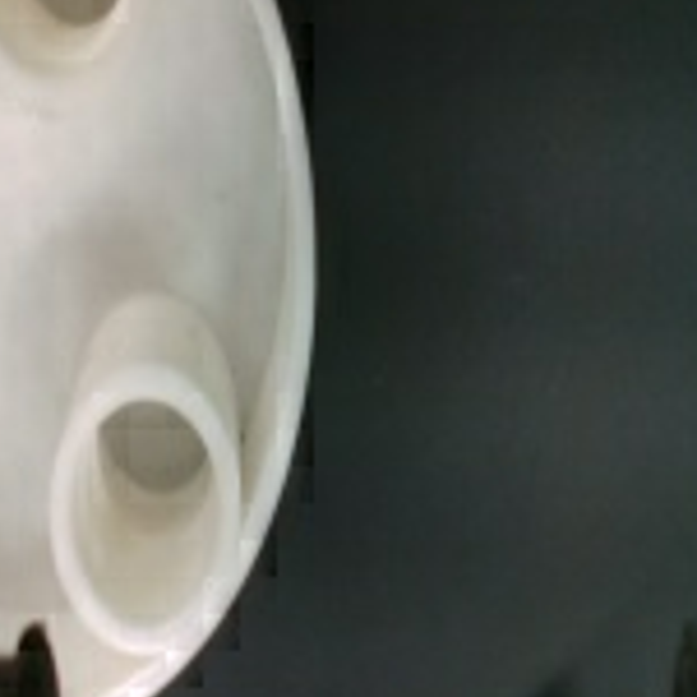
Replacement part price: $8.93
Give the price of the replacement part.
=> The replacement part costs $8.93.
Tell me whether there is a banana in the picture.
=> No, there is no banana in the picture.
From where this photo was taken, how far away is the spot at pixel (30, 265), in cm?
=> 14.4
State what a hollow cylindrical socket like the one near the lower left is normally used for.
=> Holding or fitting a rod, peg or pipe
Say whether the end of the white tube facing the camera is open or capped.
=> The end of the tube facing the camera is open.
